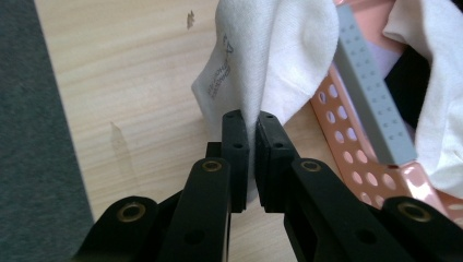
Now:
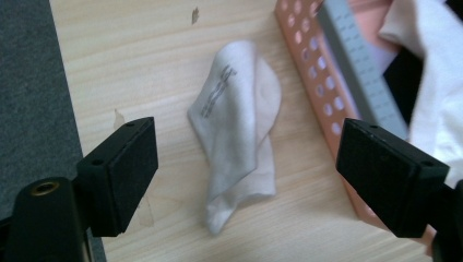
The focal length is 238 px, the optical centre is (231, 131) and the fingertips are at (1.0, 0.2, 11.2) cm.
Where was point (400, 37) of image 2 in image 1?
[405, 37]
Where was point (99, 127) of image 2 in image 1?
[96, 141]
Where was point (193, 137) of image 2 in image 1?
[194, 148]
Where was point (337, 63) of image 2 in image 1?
[345, 86]
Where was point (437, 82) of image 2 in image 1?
[445, 87]
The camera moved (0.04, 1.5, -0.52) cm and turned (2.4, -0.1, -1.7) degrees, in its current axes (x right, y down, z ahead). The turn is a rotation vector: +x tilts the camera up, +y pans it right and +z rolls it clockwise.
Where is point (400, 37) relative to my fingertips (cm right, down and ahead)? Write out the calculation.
Match in image 1: (405, 37)
Lens distortion: small
Without the rotation = (405, 37) rotated by (-2.4, 0.1, 1.7) degrees = (406, 53)
Disparity in y = 53 - 37 = 16 px
Pixels from centre = 53 - 131 = -78 px
Depth = (focal length * move down - pixels from centre * move ahead) / disparity = (238 * 1.5 - (-78) * (-0.52)) / 16 = (357 - 40.56) / 16 = 316.44 / 16 = 19.8 cm
Right of the camera ~ 14.2 cm
Down from the camera ~ -7.9 cm
From the fingertips = (right, down, depth) - fingertips = (14.2, -7.9, 19.8) - (1.0, 0.2, 11.2) = (13.2, -8.1, 8.6) cm
Would the fingertips close on that exact spot? no
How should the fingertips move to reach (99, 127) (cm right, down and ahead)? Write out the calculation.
Match in image 1: (96, 141)
Lens distortion: small
Without the rotation = (96, 141) rotated by (-2.4, 0.1, 1.7) degrees = (96, 147)
Disparity in y = 147 - 127 = 20 px
Pixels from centre = 147 - 131 = 16 px
Depth = (focal length * move down - pixels from centre * move ahead) / disparity = (238 * 1.5 - 16 * (-0.52)) / 20 = (357 - (-8.32)) / 20 = 365.32 / 20 = 18.3 cm
Right of the camera = (x - centre x) * depth / focal length = (99 - 231) * 18.3 / 238 = -10.1 cm
Down from the camera = (y - centre y) * depth / focal length = (127 - 131) * 18.3 / 238 = -0.3 cm
From the fingertips = (right, down, depth) - fingertips = (-10.1, -0.3, 18.3) - (1.0, 0.2, 11.2) = (-11.1, -0.5, 7.1) cm
Would the fingertips close on that exact spot? no
